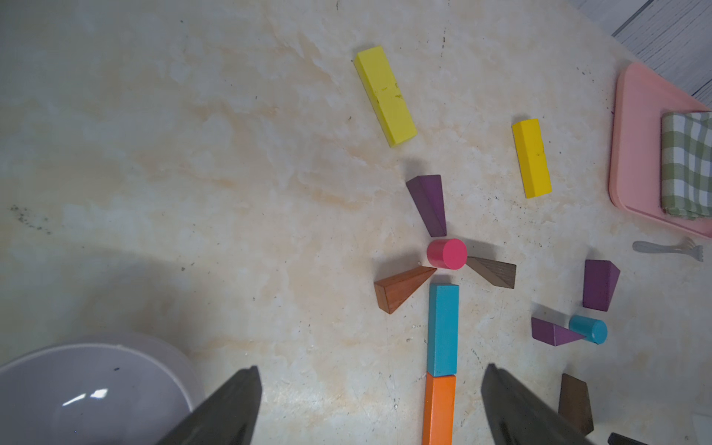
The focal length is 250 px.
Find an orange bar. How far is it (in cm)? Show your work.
Position in the image: (438, 416)
Edges: (424, 408), (453, 410)
Span in pixels = √((453 − 424)² + (410 − 408)²) = 29 px
Physical span ≈ 3.2 cm
Distance = focal length × physical span / span in pixels = 250 × 3.2 / 29 = 27.6 cm
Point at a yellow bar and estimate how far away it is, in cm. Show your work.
Position in the image: (376, 76)
Edges: (370, 101), (399, 89)
Span in pixels = √((399 − 370)² + (101 − 89)²) = 31 px
Physical span ≈ 3.2 cm
Distance = focal length × physical span / span in pixels = 250 × 3.2 / 31 = 25.8 cm
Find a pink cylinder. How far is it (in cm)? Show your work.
Position in the image: (446, 251)
Edges: (427, 254), (467, 254)
Span in pixels = 467 − 427 = 40 px
Physical span ≈ 4.0 cm
Distance = focal length × physical span / span in pixels = 250 × 4.0 / 40 = 25.0 cm
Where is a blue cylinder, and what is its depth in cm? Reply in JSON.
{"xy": [587, 326], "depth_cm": 32.1}
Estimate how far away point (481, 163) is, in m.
0.303
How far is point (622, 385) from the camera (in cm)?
37.7
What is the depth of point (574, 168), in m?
0.354
